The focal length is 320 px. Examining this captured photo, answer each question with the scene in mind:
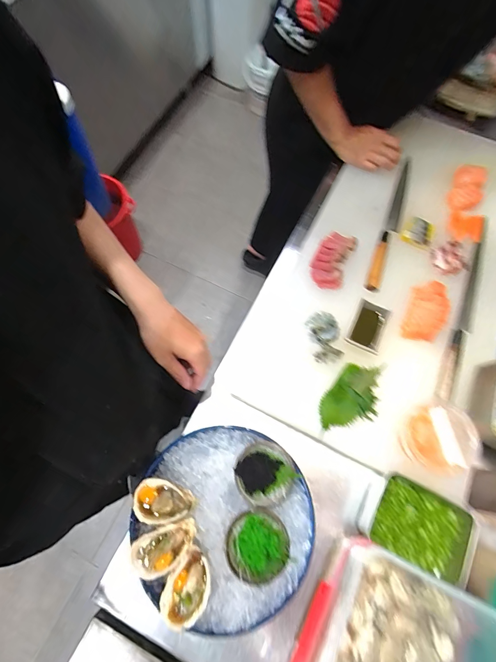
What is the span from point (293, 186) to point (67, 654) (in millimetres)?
1658

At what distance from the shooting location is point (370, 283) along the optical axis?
58.1 centimetres

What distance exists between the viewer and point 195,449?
0.47 meters

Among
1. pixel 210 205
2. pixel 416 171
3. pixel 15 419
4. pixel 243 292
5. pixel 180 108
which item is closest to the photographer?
pixel 15 419

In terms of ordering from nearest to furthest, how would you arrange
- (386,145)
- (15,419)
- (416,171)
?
(15,419), (386,145), (416,171)

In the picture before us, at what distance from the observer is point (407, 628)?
36.5 cm

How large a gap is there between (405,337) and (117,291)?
47.4 cm

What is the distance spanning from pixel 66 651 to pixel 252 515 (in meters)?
1.16

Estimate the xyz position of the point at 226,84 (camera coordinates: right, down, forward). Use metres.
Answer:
(-0.127, -1.424, 1.843)

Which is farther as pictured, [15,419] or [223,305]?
[223,305]

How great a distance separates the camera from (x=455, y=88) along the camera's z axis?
73.2 centimetres

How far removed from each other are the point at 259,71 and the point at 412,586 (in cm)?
203.8

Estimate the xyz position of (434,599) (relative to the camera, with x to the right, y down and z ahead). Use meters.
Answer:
(0.217, 0.313, 0.372)

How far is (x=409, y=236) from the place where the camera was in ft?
2.05

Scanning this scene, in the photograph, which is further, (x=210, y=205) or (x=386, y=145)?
(x=210, y=205)

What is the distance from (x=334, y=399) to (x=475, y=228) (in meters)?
0.47

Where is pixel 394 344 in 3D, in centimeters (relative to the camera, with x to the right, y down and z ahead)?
(25.8, 2.4, 56.2)

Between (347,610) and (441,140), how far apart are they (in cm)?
89.8

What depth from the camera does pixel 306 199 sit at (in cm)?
99.5

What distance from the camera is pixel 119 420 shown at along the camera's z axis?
387 mm

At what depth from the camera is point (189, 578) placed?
1.291ft

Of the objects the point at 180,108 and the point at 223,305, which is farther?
the point at 180,108

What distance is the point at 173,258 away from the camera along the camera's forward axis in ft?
5.18
